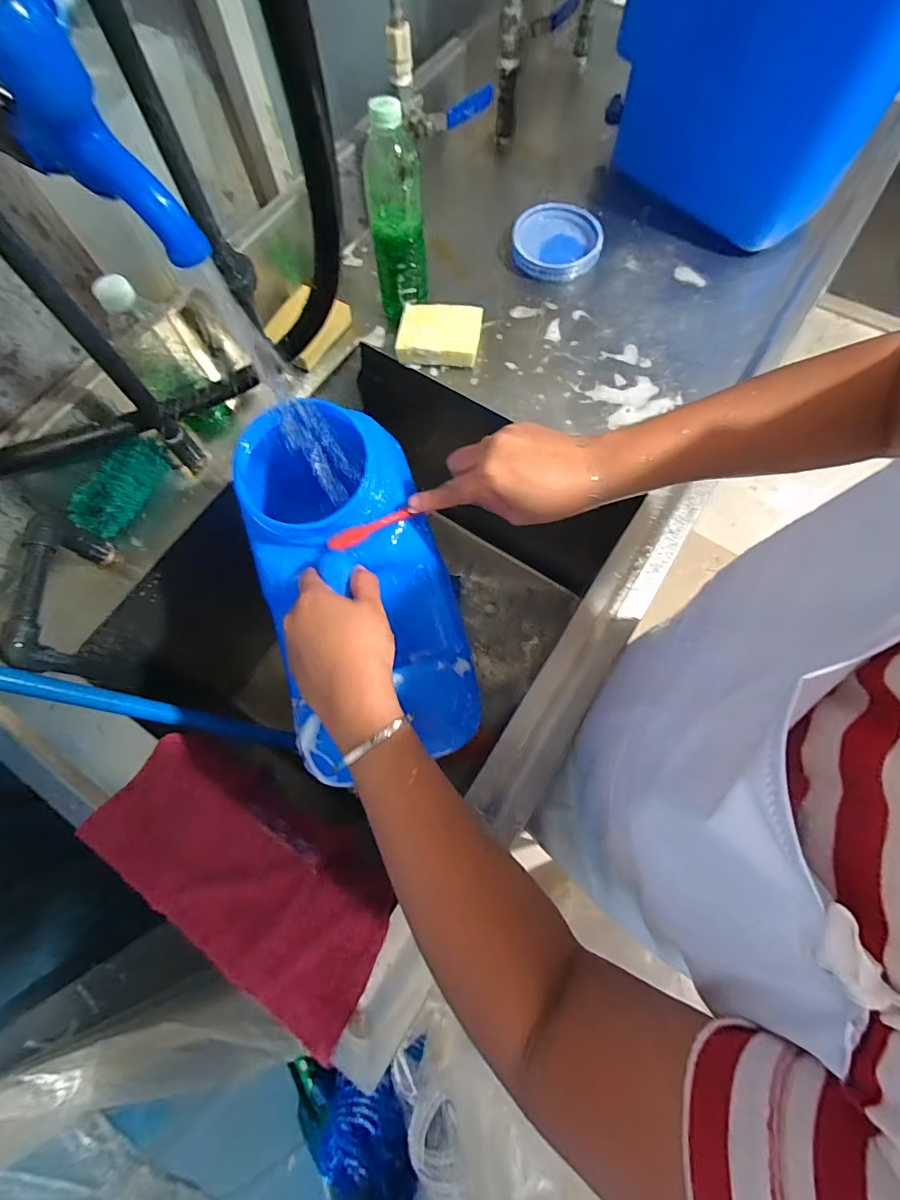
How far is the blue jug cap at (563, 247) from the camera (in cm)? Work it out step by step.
Opposite edges: (510, 241), (604, 241)
Physical span parallel to the image plane ≈ 13.0 cm
Span in pixels = 604 - 510 = 94 px
Focal length ≈ 470 px
Depth = focal length · physical span / span in pixels = 470 · 13.0 / 94 = 65.0 cm
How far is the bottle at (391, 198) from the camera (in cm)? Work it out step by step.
Opposite edges: (379, 96), (395, 330)
Physical span parallel to the image plane ≈ 27.3 cm
Span in pixels = √((395 - 379)² + (330 - 96)²) = 235 px
Depth = focal length · physical span / span in pixels = 470 · 27.3 / 235 = 54.6 cm
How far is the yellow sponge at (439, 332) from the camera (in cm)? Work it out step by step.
Opposite edges: (395, 336), (480, 336)
Physical span parallel to the image plane ≈ 10.9 cm
Span in pixels = 480 - 395 = 85 px
Depth = focal length · physical span / span in pixels = 470 · 10.9 / 85 = 60.3 cm
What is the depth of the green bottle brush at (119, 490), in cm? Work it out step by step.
Opposite edges: (160, 442), (82, 530)
Physical span parallel to the image plane ≈ 13.5 cm
Span in pixels = √((160 - 82)² + (530 - 442)²) = 118 px
Depth = focal length · physical span / span in pixels = 470 · 13.5 / 118 = 53.8 cm
